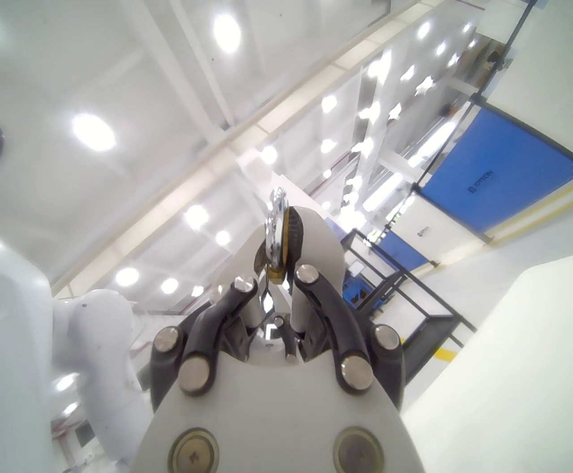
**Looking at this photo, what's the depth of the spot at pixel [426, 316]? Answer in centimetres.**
129.7 cm.

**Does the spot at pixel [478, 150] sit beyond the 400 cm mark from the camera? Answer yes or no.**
No

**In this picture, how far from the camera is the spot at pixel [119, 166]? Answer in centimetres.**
266.0 cm from the camera.

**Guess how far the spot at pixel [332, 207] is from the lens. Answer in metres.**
That's 5.982 m.

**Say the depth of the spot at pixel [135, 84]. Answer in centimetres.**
Looks like 222.5 cm.

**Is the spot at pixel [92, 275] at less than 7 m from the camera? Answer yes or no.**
Yes

